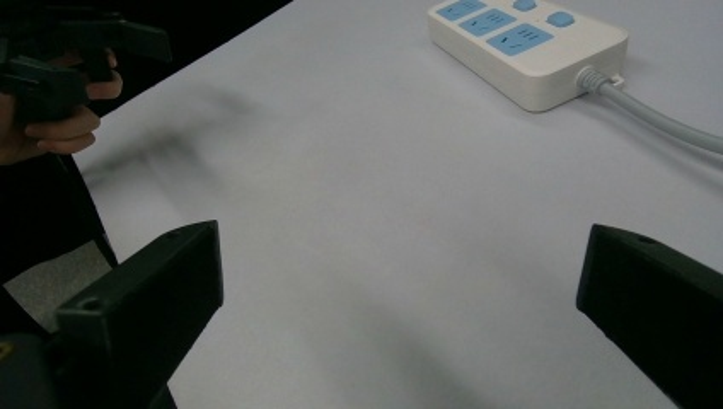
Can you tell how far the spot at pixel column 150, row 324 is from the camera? 6.6 centimetres
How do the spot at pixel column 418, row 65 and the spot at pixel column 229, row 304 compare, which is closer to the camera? the spot at pixel column 229, row 304
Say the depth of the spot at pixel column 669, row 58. 24.2 centimetres
